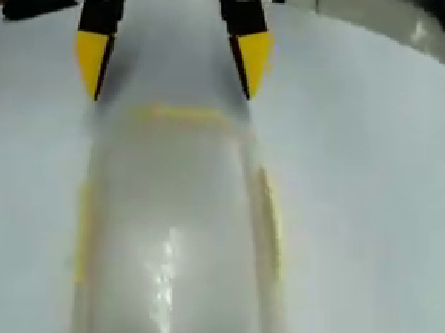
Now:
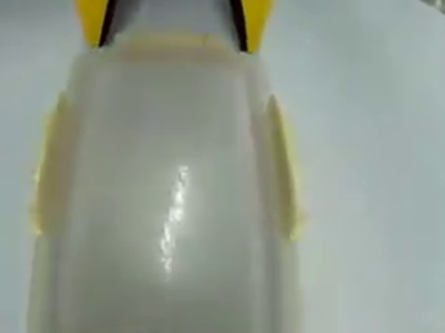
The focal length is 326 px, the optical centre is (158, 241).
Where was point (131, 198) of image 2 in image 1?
[147, 250]
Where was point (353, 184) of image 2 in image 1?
[330, 228]
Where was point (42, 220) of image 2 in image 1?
[73, 268]
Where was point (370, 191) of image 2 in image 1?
[345, 232]
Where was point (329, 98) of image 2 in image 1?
[309, 153]
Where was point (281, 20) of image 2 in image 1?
[268, 80]
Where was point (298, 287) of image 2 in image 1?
[285, 317]
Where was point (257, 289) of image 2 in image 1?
[251, 320]
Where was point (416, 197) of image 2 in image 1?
[387, 233]
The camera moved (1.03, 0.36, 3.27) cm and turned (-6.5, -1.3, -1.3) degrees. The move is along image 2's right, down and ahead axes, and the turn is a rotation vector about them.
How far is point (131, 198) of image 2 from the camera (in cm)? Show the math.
Match in image 1: (147, 250)
Lens distortion: small
Without the rotation = (147, 250) rotated by (6.5, 1.3, 1.3) degrees = (155, 213)
Parallax in x = 155 - 131 = 24 px
Pixels from centre = 155 - 158 = -3 px
Depth = (focal length * move right - pixels from centre * move ahead) / parallax = (326 * 1.03 - (-3) * 3.27) / 24 = (335.78 - (-9.81)) / 24 = 345.59 / 24 = 14.4 cm
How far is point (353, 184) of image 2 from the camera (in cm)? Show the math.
Match in image 1: (330, 228)
Lens distortion: too large to triangulate
Depth: about 14.6 cm
